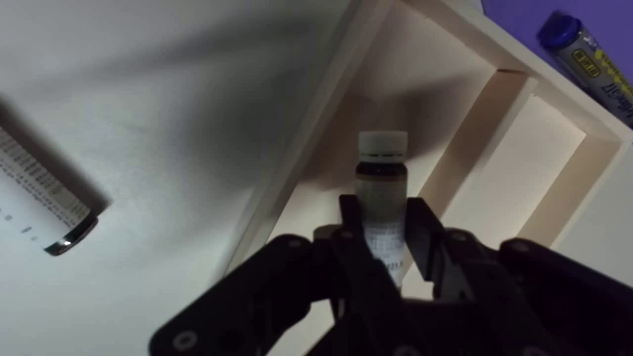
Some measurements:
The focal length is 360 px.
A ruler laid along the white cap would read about 2.1 cm.
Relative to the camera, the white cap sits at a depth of 15.4 cm.
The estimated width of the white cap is 1.3 cm.
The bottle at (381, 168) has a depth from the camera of 15.5 cm.
